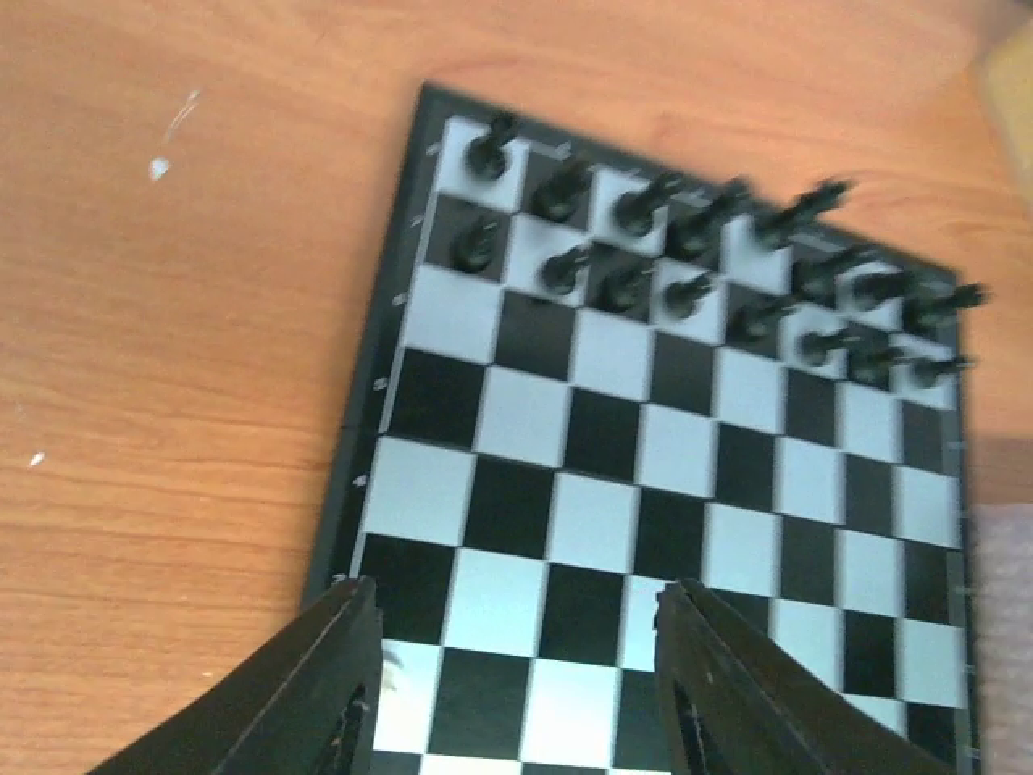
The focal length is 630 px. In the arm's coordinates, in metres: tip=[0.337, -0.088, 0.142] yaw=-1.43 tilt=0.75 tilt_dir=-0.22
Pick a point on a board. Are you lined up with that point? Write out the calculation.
Board: at (554, 456)
Going straight down, the gripper lands at: (406, 584)
Offset right in the picture: about 0.052 m
Offset up in the picture: about 0.044 m
Picture right, in the arm's axes = (cos(yaw), sin(yaw)) = (cos(-1.43), sin(-1.43)) = (0.140, -0.990)
Picture up, in the arm's axes = (-sin(yaw), cos(yaw)) = (0.990, 0.140)
Move = offset right * picture right + offset up * picture up = 0.052 * (0.140, -0.990) + 0.044 * (0.990, 0.140) = (0.051, -0.045) m
Target = tip + move = (0.337, -0.088) + (0.051, -0.045) = (0.388, -0.133) m
Distance to move = sqrt(0.051^2 + (-0.045)^2) = 0.068 m
Lined up (within 0.02 m)? 0.068 >= 0.02, so no
